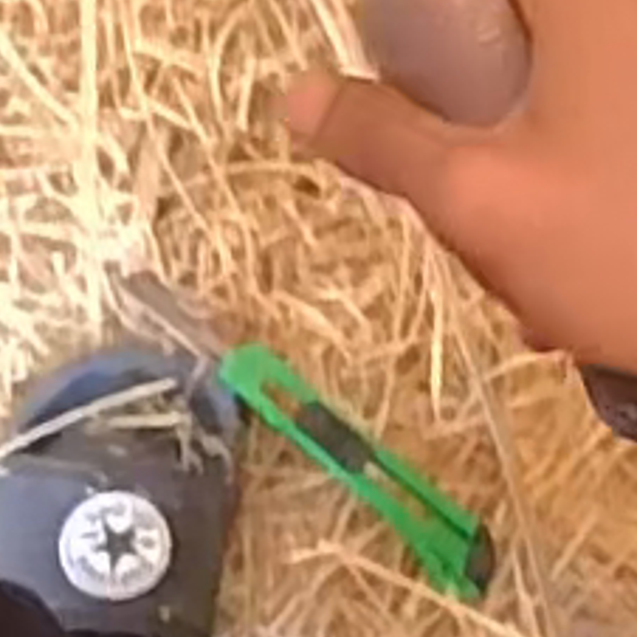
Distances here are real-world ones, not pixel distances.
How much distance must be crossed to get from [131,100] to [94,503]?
0.546 feet

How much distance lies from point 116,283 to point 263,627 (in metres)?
0.161

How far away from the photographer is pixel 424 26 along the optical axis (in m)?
0.334

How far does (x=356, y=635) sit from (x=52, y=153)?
24.0cm

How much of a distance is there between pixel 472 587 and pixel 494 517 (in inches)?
1.38

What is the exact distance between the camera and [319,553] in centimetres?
71.3

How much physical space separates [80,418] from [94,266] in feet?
0.211

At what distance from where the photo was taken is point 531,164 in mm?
316

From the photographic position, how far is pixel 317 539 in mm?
717

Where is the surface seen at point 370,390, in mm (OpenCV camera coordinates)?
(23, 31, 722)

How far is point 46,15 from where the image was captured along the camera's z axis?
2.308ft

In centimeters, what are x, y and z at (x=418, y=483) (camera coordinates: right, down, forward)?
(4.2, 6.9, 69.7)

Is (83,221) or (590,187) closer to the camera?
(590,187)

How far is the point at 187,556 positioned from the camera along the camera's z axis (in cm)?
68.6

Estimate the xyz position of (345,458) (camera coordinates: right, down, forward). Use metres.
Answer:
(0.011, 0.058, 0.695)

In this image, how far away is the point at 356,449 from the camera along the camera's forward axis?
2.282 ft

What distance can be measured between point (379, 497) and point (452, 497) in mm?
33

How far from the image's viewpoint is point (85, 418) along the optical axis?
70.7cm

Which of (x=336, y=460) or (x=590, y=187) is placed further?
(x=336, y=460)

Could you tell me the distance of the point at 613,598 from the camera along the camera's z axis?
2.386 ft
